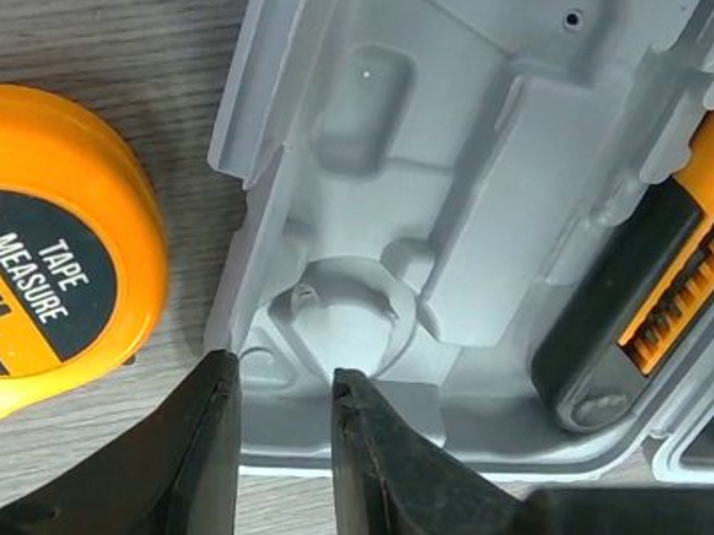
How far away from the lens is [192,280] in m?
0.164

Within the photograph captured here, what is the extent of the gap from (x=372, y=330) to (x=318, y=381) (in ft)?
0.075

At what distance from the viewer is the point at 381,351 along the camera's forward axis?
0.172 m

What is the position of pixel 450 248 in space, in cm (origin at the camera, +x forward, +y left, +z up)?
(15.7, -1.9, 0.4)

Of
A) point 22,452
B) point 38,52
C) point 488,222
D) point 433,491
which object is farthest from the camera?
point 22,452

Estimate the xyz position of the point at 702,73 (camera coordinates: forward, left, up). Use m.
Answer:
(0.151, -0.065, 0.037)

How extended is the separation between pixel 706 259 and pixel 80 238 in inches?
5.34

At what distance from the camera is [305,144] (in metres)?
0.139

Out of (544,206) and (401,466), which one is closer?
(401,466)

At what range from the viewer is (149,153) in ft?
0.473

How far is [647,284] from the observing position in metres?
0.174

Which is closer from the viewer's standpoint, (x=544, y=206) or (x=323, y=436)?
(x=544, y=206)

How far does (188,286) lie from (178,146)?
0.034 metres

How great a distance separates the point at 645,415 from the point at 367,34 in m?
0.126

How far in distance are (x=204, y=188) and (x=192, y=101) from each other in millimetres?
19

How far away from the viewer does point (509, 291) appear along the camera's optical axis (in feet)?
0.548

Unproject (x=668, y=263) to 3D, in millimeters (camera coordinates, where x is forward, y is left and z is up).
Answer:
(171, -67, 1)

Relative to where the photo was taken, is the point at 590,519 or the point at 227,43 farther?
the point at 227,43

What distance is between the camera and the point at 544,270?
0.182 meters

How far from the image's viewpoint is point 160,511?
73 mm

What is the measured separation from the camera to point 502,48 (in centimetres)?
14.2

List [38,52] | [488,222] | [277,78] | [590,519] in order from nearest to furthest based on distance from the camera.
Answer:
[590,519]
[277,78]
[38,52]
[488,222]
